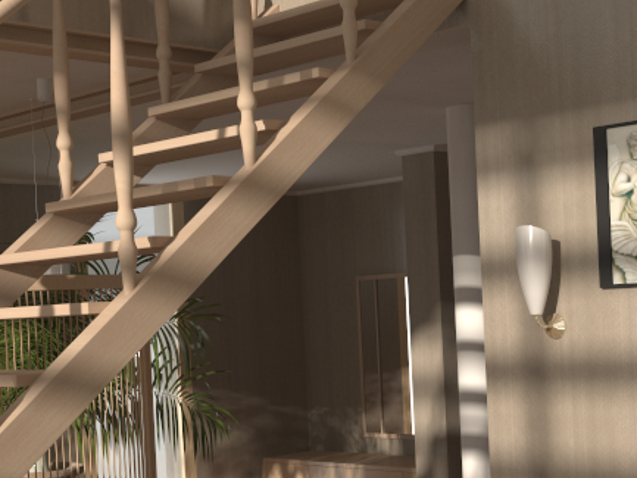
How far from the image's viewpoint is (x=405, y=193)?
7639 millimetres

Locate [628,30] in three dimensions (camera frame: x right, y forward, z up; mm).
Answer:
(921, 3880, 618)

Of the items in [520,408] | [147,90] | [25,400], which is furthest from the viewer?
[147,90]

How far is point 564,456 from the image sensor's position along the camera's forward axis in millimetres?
4026

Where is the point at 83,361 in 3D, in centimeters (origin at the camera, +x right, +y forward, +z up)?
(-58, 322, -30)

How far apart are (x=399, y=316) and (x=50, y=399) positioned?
6084mm

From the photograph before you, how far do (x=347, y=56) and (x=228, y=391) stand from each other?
5637mm

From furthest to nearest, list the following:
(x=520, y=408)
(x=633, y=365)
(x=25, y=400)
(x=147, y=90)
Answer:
(x=147, y=90), (x=520, y=408), (x=633, y=365), (x=25, y=400)

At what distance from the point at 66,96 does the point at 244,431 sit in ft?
17.6

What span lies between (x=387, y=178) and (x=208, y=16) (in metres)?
4.34

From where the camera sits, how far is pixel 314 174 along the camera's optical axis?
8.73 metres

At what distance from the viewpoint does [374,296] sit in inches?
366

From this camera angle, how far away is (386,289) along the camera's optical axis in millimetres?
9215

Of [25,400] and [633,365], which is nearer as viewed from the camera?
[25,400]

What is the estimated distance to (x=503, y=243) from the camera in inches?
166

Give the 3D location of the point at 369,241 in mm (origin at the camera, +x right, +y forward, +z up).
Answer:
(371, 9352, -24)

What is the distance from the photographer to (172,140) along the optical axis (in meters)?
4.12

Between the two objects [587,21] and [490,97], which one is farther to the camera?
[490,97]

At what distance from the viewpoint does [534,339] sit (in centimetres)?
412

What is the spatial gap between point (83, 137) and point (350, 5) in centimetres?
292

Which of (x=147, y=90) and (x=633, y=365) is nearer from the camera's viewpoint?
(x=633, y=365)

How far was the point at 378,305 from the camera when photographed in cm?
927

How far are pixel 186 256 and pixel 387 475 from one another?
524 centimetres
